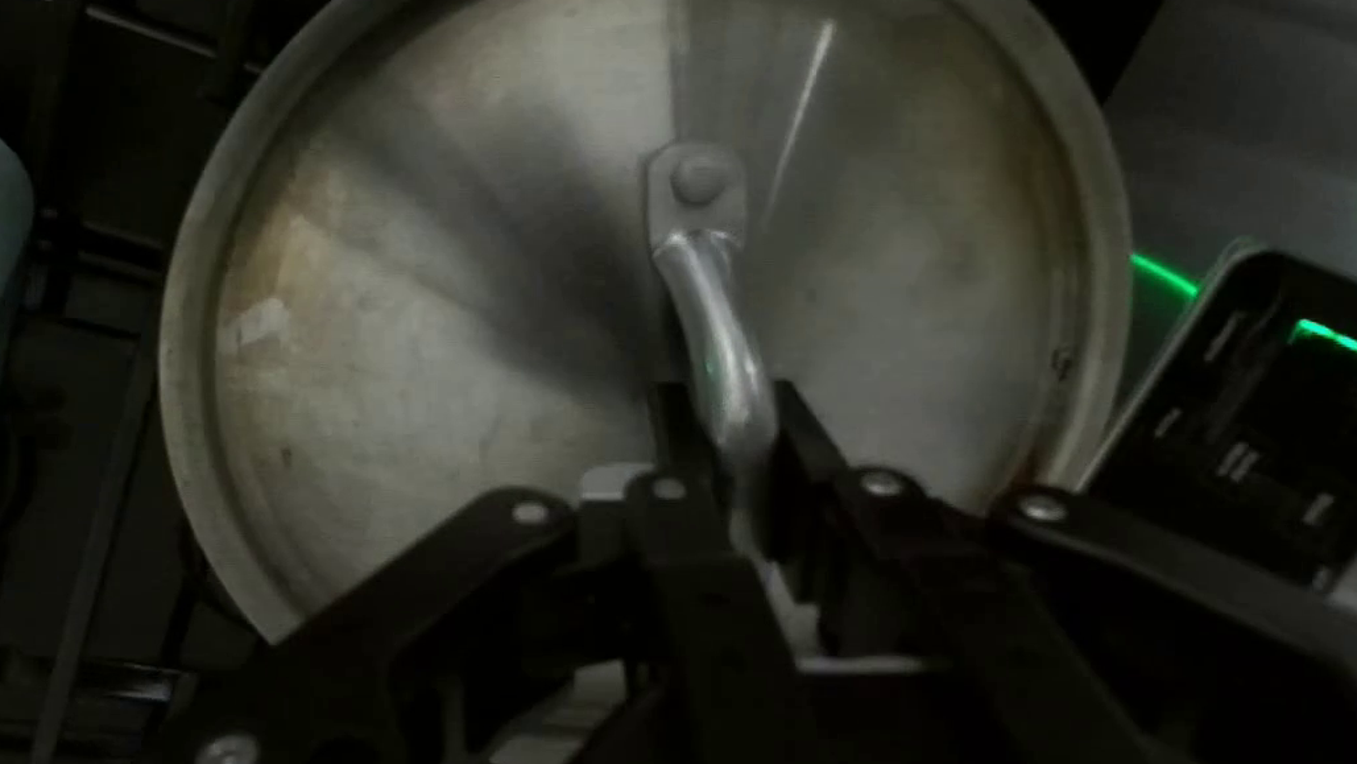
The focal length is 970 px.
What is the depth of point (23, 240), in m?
0.329
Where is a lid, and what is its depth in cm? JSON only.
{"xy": [416, 317], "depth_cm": 19.7}
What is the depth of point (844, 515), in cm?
12.2
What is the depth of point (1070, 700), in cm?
8.1
